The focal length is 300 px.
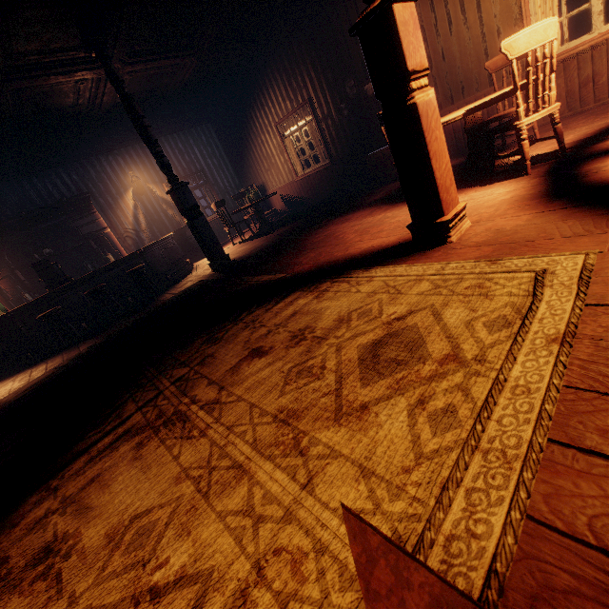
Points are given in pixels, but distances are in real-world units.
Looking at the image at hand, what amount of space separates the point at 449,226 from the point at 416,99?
93 cm

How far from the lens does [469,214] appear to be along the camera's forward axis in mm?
2824

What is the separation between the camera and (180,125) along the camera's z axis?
1012 cm

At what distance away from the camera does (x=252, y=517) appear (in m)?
1.04

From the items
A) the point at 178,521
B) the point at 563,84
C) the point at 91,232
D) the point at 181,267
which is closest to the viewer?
the point at 178,521

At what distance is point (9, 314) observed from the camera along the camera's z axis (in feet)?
18.5

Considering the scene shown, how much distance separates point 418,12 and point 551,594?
7601mm

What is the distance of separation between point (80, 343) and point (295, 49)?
796 cm

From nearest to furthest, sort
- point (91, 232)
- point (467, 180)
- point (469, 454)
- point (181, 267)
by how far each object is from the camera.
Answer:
point (469, 454), point (467, 180), point (181, 267), point (91, 232)

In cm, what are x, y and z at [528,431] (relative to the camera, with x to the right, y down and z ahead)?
(68, 38, 92)

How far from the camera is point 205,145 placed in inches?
424

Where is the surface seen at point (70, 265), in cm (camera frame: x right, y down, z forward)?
(-649, -107, 846)

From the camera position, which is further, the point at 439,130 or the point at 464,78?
the point at 464,78

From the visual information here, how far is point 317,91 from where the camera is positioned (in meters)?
7.47

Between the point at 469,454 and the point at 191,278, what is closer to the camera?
the point at 469,454

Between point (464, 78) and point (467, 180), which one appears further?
point (464, 78)

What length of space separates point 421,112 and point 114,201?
9698 millimetres

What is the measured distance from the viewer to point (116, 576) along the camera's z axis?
1066mm

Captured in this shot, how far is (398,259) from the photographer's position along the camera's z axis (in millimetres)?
2604

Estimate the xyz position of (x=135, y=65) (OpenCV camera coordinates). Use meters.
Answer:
(-3.22, -4.57, 5.81)

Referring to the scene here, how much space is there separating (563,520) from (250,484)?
0.95 metres

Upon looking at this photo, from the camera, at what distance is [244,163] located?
10.8m

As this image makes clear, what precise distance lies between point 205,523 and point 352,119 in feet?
26.9
